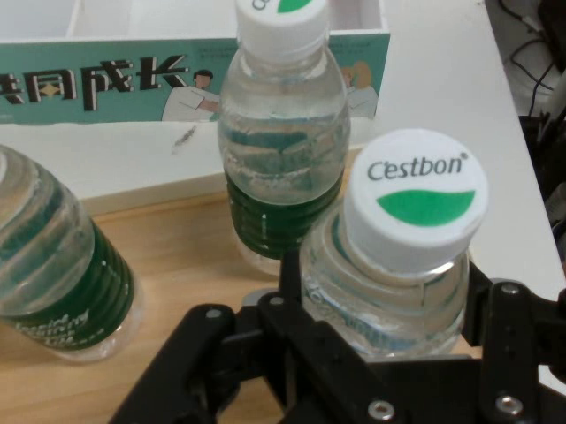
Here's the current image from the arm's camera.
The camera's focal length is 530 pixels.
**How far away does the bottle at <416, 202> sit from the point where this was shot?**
136 mm

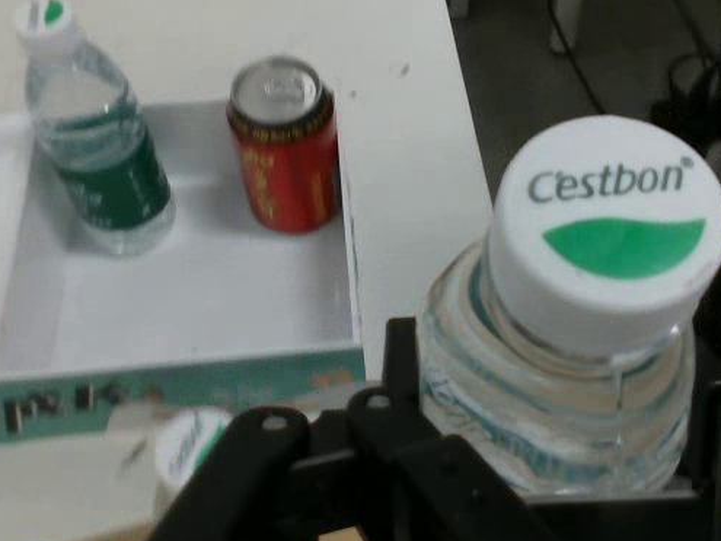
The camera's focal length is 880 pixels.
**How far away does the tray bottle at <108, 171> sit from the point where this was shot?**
521 mm

